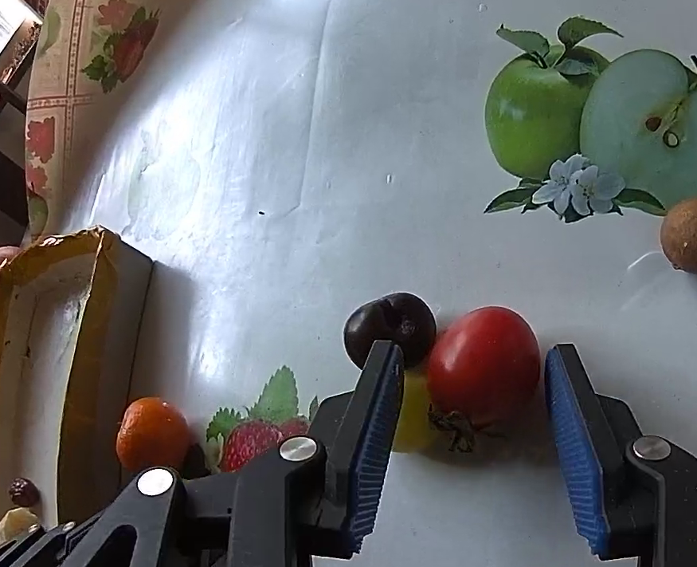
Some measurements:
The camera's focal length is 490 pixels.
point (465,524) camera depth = 123 mm
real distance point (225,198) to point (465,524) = 182 mm
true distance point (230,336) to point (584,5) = 195 mm
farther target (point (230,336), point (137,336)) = point (137,336)
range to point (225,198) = 238 mm
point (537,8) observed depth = 157 mm
